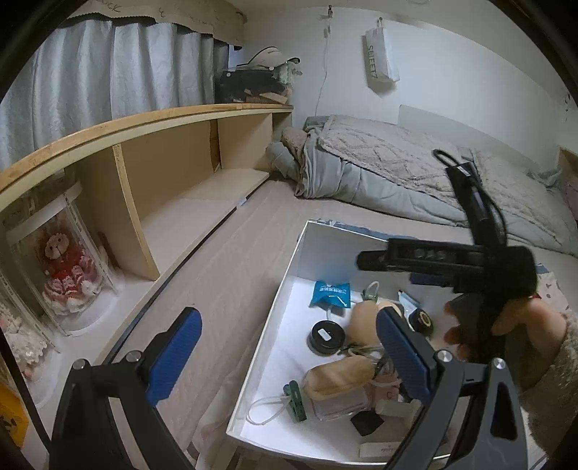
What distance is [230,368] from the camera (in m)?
0.266

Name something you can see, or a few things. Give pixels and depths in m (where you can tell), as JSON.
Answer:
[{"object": "green clip", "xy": [296, 401], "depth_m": 0.203}, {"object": "white open box", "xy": [278, 336]}, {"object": "grey folded quilt", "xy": [397, 170], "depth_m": 0.698}, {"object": "boxed doll", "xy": [69, 275]}, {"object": "blue packet", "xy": [331, 294], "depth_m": 0.354}, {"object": "black round tin", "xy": [325, 338], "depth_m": 0.283}]

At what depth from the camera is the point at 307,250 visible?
371 mm

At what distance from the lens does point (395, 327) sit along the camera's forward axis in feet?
0.291

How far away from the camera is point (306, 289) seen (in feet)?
1.251

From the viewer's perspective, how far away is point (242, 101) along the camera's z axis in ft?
2.799

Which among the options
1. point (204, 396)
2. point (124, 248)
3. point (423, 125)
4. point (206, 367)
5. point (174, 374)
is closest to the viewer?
point (174, 374)

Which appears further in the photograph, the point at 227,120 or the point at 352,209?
the point at 227,120

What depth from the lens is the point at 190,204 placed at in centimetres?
62.8

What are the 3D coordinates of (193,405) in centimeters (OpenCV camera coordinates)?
(-11.9, 20.1, 21.3)

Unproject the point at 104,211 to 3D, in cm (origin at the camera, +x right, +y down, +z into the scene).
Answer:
(-31.8, -6.3, 28.5)

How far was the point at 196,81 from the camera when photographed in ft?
2.208

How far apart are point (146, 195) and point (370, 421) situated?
0.726 meters

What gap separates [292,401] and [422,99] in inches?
51.39

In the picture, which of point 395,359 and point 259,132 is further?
point 259,132

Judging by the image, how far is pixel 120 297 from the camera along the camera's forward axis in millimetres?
311

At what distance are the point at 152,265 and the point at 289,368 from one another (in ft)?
0.935

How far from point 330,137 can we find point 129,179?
665 millimetres
